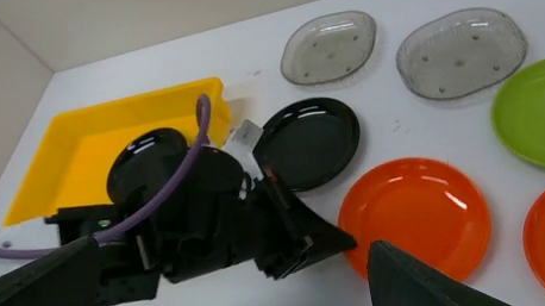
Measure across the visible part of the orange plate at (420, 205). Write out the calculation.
True size ≈ 15.3 cm
Opposite edges: (339, 215), (490, 221)
Apparent size = √((490 - 339)² + (221 - 215)²) = 151 px
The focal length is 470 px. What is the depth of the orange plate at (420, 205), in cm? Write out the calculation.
Distance = focal length · true size / apparent size = 470 · 15.3 / 151 = 47.6 cm
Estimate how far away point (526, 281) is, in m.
0.431
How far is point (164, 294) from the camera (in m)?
0.614
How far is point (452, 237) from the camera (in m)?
0.477
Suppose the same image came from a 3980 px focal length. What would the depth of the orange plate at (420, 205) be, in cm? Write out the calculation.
Distance = focal length · true size / apparent size = 3980 · 15.3 / 151 = 403.3 cm
